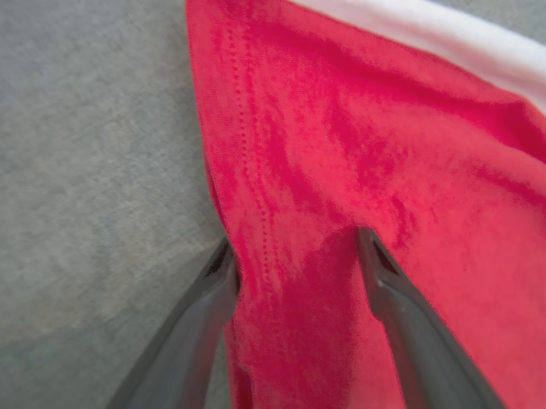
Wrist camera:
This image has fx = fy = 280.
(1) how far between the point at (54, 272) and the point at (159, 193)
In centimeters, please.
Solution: around 4.0 cm
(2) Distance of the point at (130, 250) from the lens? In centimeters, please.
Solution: around 10.2 cm
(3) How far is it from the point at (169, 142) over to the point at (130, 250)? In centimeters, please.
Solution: around 4.0 cm
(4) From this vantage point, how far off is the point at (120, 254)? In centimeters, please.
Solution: around 10.1 cm
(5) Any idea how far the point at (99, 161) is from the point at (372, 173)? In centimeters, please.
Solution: around 9.8 cm
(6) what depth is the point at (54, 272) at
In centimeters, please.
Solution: around 9.7 cm
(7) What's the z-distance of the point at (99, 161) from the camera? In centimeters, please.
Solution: around 10.1 cm
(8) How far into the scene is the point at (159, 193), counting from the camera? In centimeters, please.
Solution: around 10.4 cm
